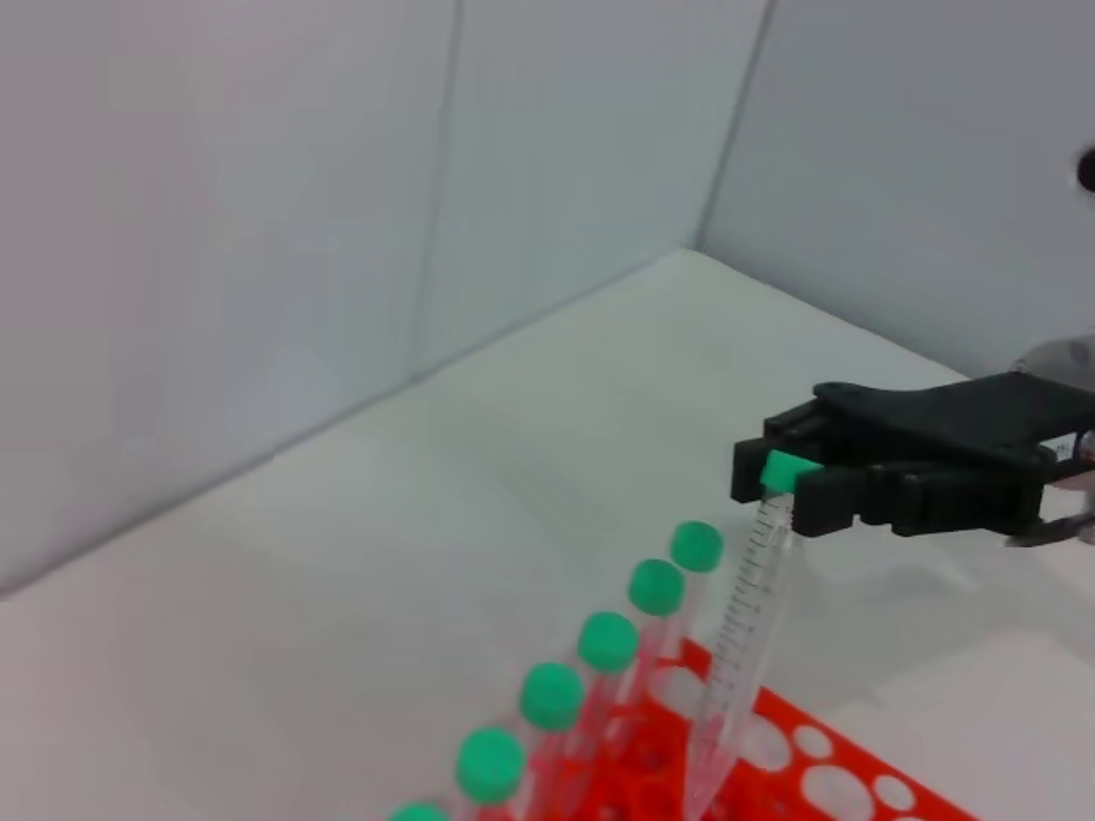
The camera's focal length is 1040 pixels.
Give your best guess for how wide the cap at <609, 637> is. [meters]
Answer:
I'd estimate 0.021 m.
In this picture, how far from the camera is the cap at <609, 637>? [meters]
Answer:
Somewhere near 0.377 m.
